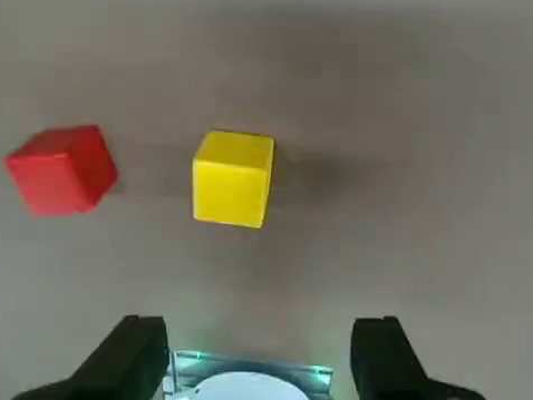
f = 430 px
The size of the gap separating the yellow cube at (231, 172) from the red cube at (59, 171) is 0.074 m.
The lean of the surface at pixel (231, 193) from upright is 88°.
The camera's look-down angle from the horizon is 56°.
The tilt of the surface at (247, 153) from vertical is 1°.
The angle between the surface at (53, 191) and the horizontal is 1°.
